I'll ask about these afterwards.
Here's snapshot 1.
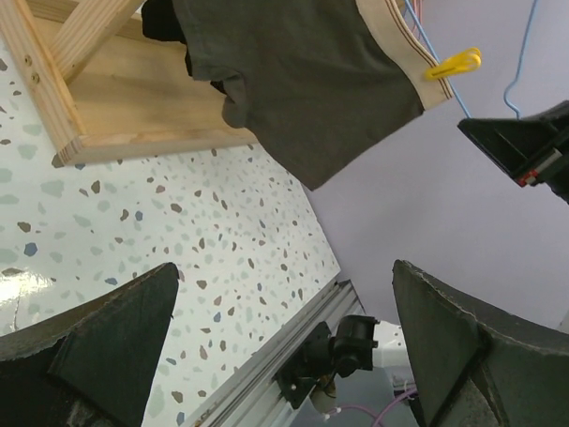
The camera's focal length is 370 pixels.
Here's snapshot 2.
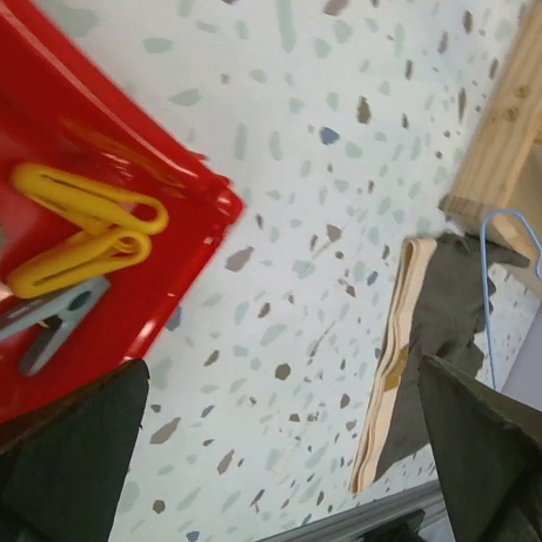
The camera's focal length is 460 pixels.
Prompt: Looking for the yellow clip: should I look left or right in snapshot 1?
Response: right

